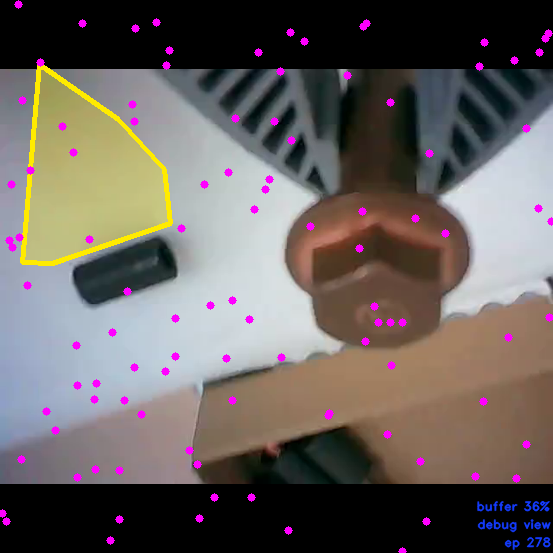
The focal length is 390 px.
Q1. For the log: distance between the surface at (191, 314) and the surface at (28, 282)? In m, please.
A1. 0.119

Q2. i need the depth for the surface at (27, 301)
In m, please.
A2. 0.283

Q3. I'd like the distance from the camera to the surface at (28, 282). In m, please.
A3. 0.284

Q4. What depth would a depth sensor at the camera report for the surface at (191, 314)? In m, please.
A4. 0.286

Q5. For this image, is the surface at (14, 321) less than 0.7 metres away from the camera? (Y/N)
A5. Y

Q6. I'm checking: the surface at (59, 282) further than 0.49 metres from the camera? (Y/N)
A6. N

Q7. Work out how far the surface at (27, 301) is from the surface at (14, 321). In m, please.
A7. 0.016

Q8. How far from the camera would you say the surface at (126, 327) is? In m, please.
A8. 0.285

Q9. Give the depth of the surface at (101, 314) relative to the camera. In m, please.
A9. 0.289

